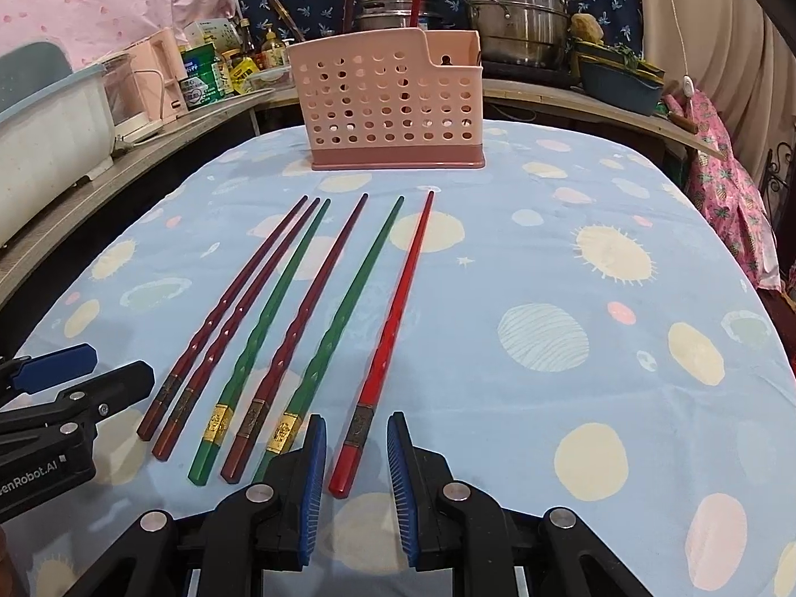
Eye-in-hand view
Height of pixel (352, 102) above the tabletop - 7.3 centimeters
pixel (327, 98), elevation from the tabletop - 7.9 centimeters
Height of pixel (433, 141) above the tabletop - 2.7 centimeters
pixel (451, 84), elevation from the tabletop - 8.6 centimeters
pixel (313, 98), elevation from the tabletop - 8.2 centimeters
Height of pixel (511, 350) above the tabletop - 0.0 centimeters
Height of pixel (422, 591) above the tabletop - 0.0 centimeters
